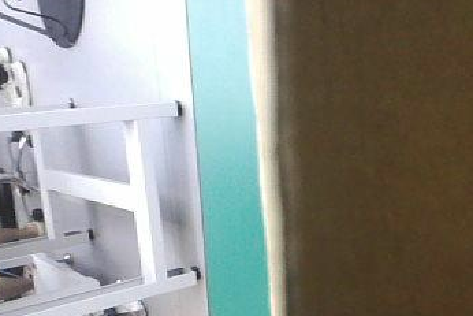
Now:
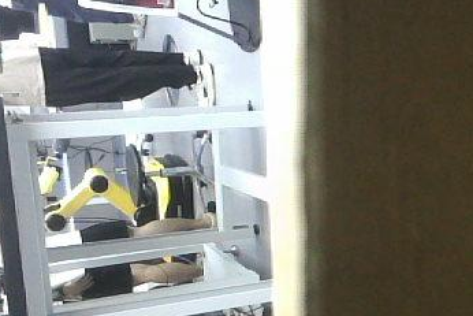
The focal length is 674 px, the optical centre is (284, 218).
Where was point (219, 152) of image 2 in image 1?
[42, 155]
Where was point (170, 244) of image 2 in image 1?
out of view
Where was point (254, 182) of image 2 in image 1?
[86, 184]
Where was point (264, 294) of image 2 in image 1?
[108, 300]
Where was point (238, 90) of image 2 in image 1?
[56, 89]
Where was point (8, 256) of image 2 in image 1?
out of view
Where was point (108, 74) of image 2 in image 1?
out of view
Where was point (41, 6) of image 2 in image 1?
out of view
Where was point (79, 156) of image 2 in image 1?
out of view
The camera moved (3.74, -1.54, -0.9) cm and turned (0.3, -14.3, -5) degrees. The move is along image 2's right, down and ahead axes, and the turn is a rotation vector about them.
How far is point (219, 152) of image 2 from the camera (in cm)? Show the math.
In image 1: (42, 155)
Lens distortion: small
Without the rotation = (42, 155) rotated by (-0.3, 14.3, 5) degrees = (225, 149)
Parallax in x = 225 − 219 = 6 px, too small to triangulate
Estimated depth ≈ 378.1 cm
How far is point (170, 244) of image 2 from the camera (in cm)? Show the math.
In image 1: out of view, so can't triangulate
Estimated depth ≈ 352.7 cm
